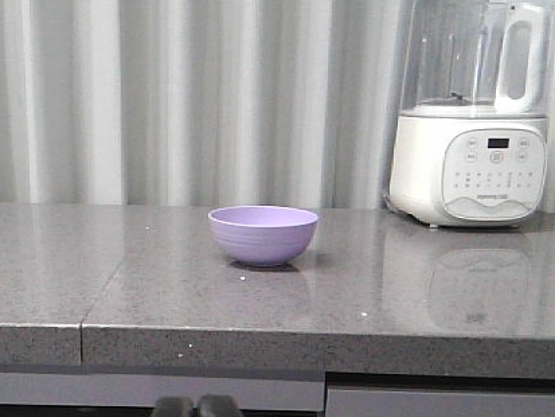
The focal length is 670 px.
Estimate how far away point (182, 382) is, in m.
0.63
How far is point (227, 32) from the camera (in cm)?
115.1
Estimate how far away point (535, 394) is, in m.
0.62
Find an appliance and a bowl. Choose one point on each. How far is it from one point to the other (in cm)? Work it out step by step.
Appliance: pixel (471, 139), depth: about 96.1 cm
Bowl: pixel (261, 236), depth: about 76.2 cm
Offset in the image plane: about 35.2 cm
Depth offset = 96.1 - 76.2 = 19.9 cm
Total distance = sqrt(offset in the image plane^2 + depth offset^2) = sqrt(35.2^2 + 19.9^2) = 40.4 cm
